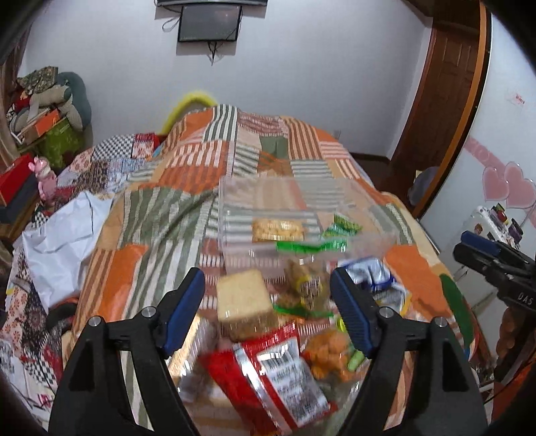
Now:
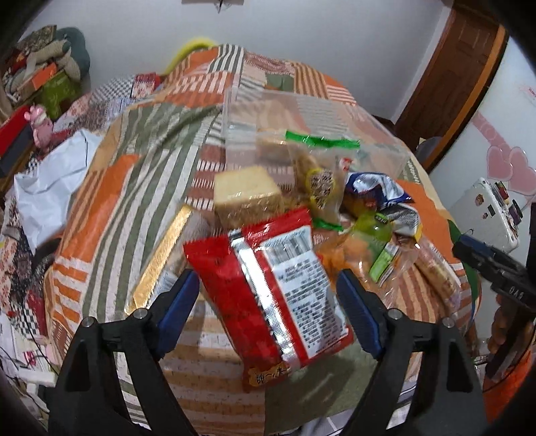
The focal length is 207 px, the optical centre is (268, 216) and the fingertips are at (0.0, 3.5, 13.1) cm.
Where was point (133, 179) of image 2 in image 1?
[142, 271]
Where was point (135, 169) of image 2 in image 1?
[143, 261]
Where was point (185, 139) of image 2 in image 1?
[186, 231]
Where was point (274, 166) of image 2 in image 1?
[269, 258]
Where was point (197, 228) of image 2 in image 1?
[206, 333]
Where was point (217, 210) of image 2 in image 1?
[221, 323]
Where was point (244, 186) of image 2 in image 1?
[243, 299]
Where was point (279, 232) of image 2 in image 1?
[271, 344]
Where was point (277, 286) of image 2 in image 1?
[270, 384]
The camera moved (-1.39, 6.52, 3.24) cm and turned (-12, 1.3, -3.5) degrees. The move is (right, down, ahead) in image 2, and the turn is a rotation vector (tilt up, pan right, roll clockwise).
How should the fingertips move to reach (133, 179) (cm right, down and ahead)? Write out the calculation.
Same point in image 1: (142, 271)
Lens distortion: too large to triangulate
Depth by eye: about 23.3 cm
Right of the camera: about -18.4 cm
Down from the camera: about -5.0 cm
Offset = (right, down, depth) - fingertips = (-18.4, -5.0, 23.3) - (0.0, 3.5, 13.1) = (-18.4, -8.5, 10.2) cm
Between the fingers? no
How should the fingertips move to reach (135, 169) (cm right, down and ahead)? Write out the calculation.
Same point in image 1: (143, 261)
Lens distortion: too large to triangulate
Depth by eye: about 23.5 cm
Right of the camera: about -18.2 cm
Down from the camera: about -6.5 cm
Offset = (right, down, depth) - fingertips = (-18.2, -6.5, 23.5) - (0.0, 3.5, 13.1) = (-18.2, -10.0, 10.4) cm
Between the fingers? no
